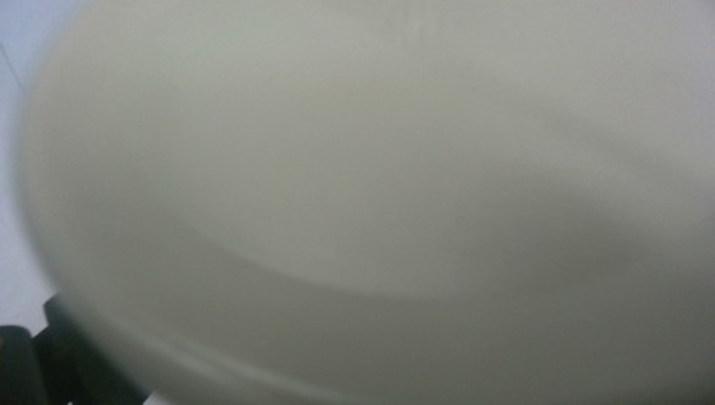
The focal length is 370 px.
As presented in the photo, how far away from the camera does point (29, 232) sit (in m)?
0.166

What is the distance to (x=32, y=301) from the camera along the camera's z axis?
14.3 centimetres

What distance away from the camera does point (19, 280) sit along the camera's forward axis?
0.148 metres

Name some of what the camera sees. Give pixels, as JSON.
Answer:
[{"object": "white round container", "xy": [380, 194]}]

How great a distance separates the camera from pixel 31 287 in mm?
146
